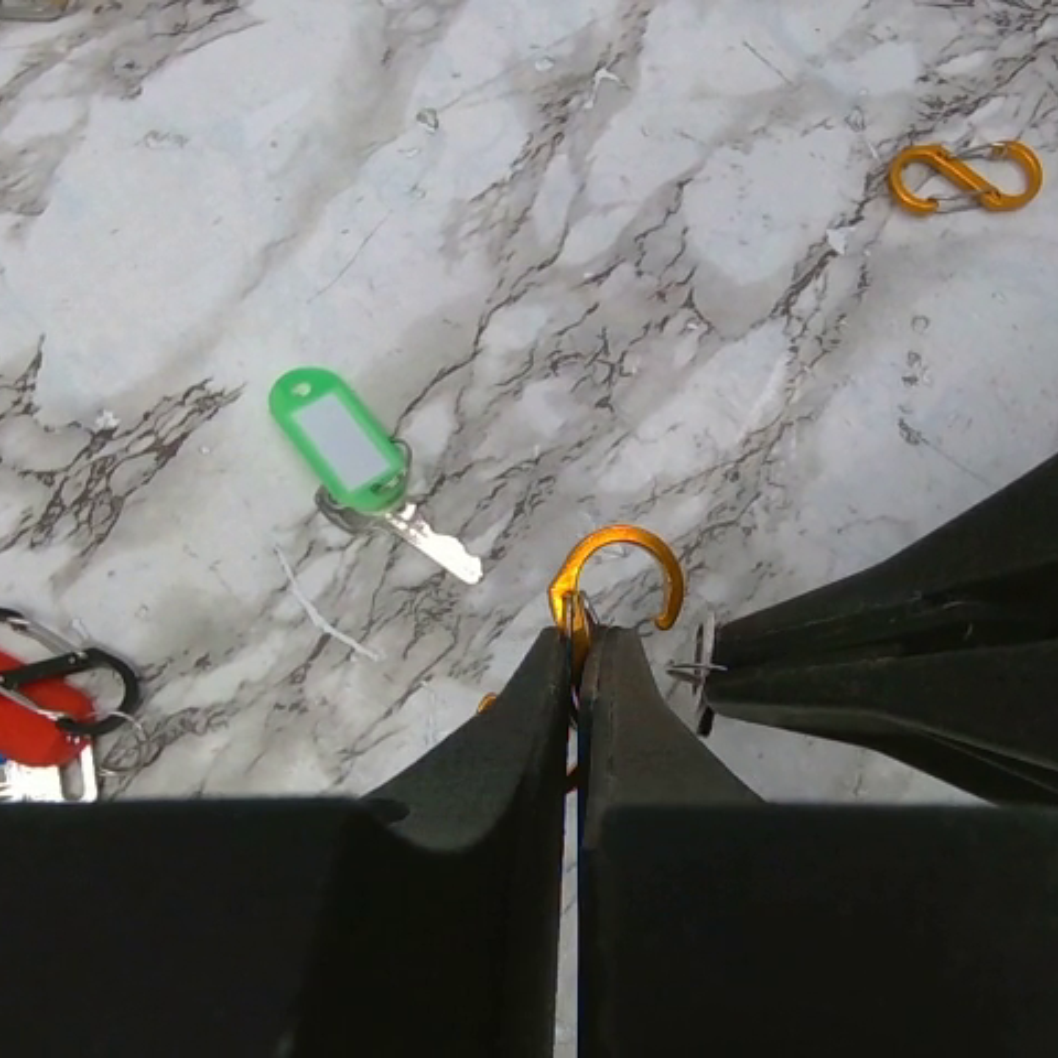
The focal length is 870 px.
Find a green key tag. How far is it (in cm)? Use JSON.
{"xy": [358, 461], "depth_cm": 24.2}
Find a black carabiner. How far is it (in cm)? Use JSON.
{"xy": [73, 660], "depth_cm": 22.8}
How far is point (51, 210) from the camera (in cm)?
25.3
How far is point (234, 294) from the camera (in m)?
0.253
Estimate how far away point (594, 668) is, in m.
0.120
